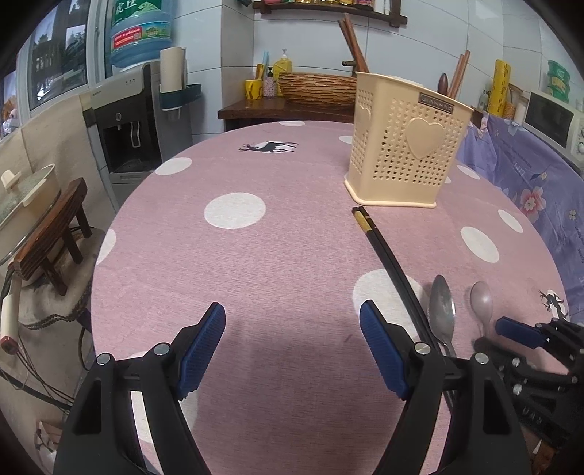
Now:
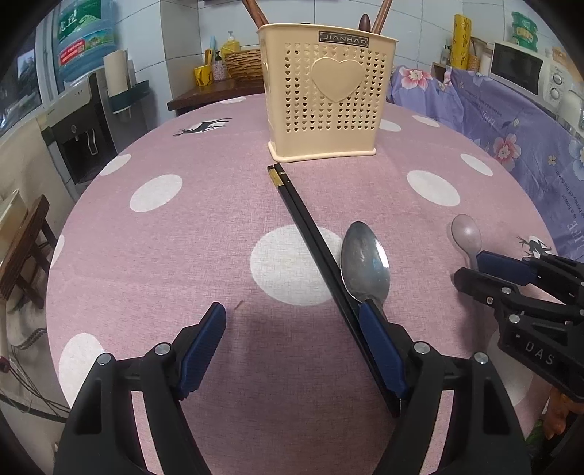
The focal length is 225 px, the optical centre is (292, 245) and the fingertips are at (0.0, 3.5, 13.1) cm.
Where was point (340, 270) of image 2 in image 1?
[427, 316]
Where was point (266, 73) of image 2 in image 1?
[365, 119]
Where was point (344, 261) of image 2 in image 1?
[431, 307]
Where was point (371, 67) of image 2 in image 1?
[450, 132]
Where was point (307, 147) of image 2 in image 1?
[385, 195]
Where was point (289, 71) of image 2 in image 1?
[390, 124]
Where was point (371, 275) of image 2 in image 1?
[447, 321]
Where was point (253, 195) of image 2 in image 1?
[344, 235]
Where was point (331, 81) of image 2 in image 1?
[419, 140]
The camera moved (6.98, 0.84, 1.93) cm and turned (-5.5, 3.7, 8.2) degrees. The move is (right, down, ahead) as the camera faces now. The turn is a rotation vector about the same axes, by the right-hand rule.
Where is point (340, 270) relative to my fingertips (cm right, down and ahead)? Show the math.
Match in image 1: (427, 316)
Lens distortion: too large to triangulate
Depth ≈ 13.7 cm
Right of the camera = (x - centre x) * depth / focal length = (340 - 292) * 13.7 / 225 = 2.9 cm
Down from the camera = (y - centre y) * depth / focal length = (270 - 245) * 13.7 / 225 = 1.5 cm
Offset = (right, down, depth) - fingertips = (2.9, 1.5, 13.7) - (0.0, 3.5, 13.1) = (2.9, -2.0, 0.6) cm
Between the fingers? maybe
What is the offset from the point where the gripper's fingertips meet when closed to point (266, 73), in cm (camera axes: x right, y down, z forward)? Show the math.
Match in image 1: (365, 119)
Lens distortion: too large to triangulate
Depth ≈ 17.5 cm
Right of the camera ≈ -2.6 cm
Down from the camera ≈ -17.2 cm
Offset = (right, down, depth) - fingertips = (-2.6, -17.2, 17.5) - (0.0, 3.5, 13.1) = (-2.6, -20.7, 4.4) cm
Between the fingers? no
